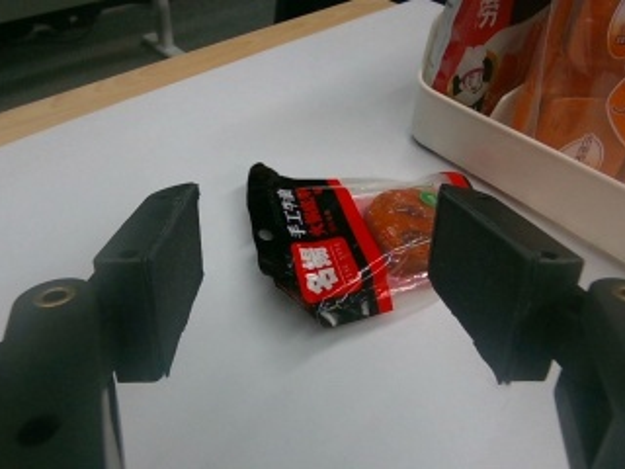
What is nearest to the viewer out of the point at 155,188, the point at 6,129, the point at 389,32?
the point at 155,188

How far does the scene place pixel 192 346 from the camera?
20.1 centimetres

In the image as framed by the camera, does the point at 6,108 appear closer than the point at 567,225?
No

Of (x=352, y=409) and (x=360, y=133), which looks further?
(x=360, y=133)

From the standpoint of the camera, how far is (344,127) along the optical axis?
1.127 ft

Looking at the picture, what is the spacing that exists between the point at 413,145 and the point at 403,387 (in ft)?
0.655

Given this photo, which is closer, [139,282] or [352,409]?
[139,282]

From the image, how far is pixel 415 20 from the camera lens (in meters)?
0.525

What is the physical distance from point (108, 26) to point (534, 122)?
2.147m

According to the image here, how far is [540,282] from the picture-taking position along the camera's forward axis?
0.069 meters

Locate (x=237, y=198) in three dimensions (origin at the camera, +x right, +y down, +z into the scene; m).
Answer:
(-0.049, -0.024, 0.274)

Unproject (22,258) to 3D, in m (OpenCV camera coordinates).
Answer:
(-0.159, 0.013, 0.222)

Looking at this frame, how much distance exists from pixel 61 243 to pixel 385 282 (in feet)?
0.598

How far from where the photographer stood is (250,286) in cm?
22.9

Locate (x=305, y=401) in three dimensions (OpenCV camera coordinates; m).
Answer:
(-0.003, 0.075, 0.191)

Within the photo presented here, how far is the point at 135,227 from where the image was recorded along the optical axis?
8.5 cm

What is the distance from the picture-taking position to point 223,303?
219 millimetres

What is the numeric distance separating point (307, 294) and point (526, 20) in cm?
23.2

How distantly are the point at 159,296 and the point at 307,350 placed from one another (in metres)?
0.140

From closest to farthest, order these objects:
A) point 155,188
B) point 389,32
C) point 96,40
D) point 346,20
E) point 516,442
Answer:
point 516,442 → point 155,188 → point 389,32 → point 346,20 → point 96,40

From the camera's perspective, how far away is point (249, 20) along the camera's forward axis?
2.052 meters

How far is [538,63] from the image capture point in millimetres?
255

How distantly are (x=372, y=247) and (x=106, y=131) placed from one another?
8.50 inches
